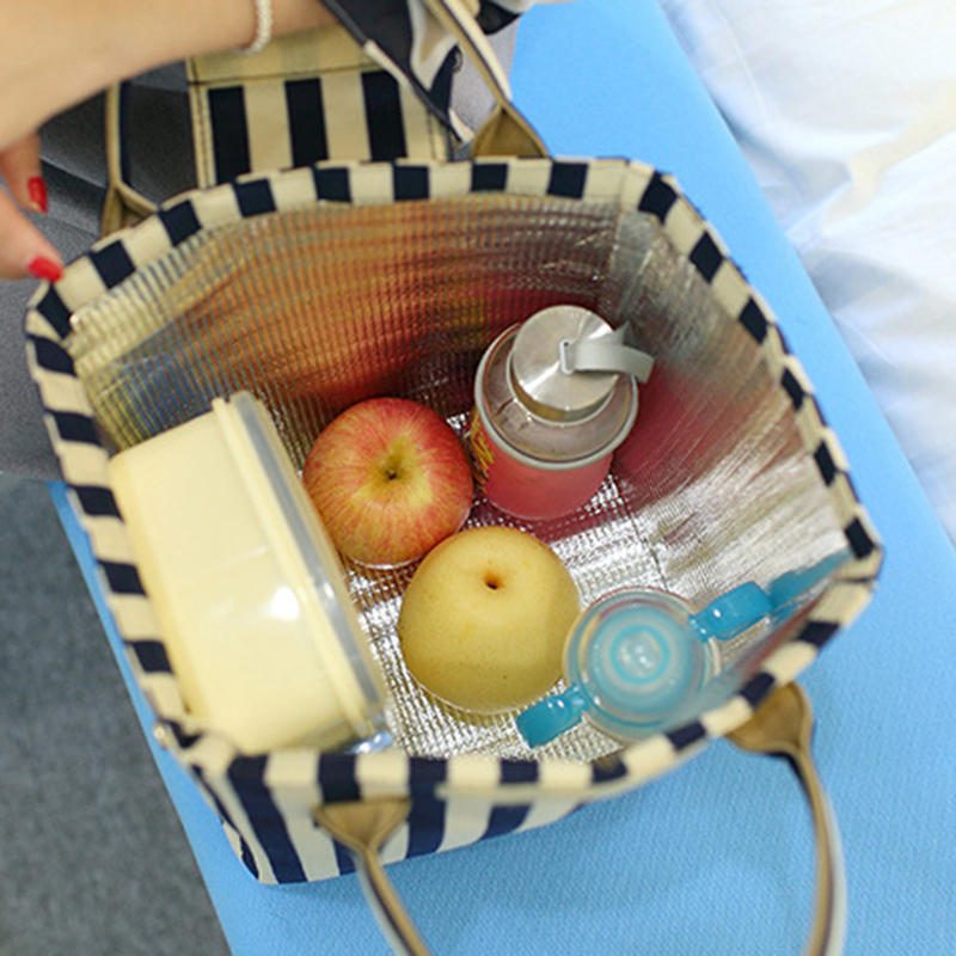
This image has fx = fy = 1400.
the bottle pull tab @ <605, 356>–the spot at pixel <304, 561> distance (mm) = 153
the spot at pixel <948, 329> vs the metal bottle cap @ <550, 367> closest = metal bottle cap @ <550, 367>
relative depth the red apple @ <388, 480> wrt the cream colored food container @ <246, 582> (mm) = 106
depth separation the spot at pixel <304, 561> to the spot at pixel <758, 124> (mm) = 318
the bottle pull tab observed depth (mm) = 593
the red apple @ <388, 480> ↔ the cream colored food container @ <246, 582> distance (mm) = 124
